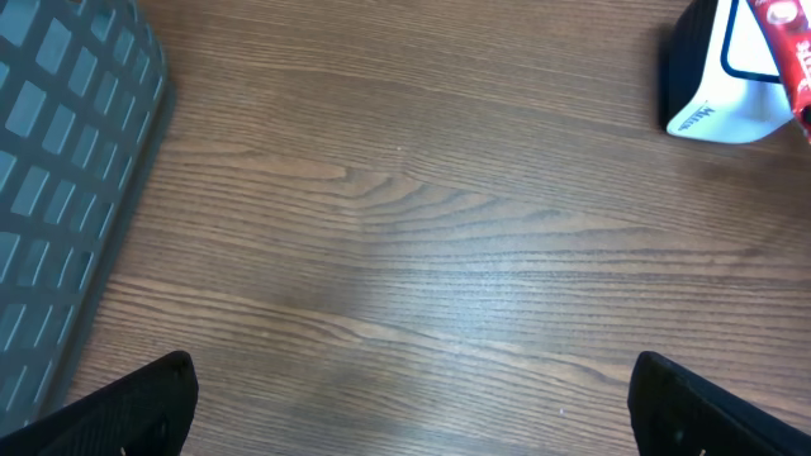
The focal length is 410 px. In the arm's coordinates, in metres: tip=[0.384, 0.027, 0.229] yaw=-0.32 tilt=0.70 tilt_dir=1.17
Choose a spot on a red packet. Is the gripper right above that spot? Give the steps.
Red packet: at (790, 29)
Going straight down, the gripper lands at: (385, 345)
Offset right in the image ≈ 0.283 m
Offset up in the image ≈ 0.222 m
Image right, in the arm's axes = (cos(yaw), sin(yaw)) = (cos(-0.32), sin(-0.32)) = (0.949, -0.315)
Image up, in the arm's axes = (-sin(yaw), cos(yaw)) = (0.315, 0.949)
Move = offset right × image right + offset up × image up = 0.283 × (0.949, -0.315) + 0.222 × (0.315, 0.949) = (0.338, 0.122) m
Target = tip + move = (0.384, 0.027) + (0.338, 0.122) = (0.722, 0.149) m
Distance to move = √(0.338² + 0.122²) = 0.359 m
Lined up (within 0.02 m)? 0.359 ≥ 0.02, so no
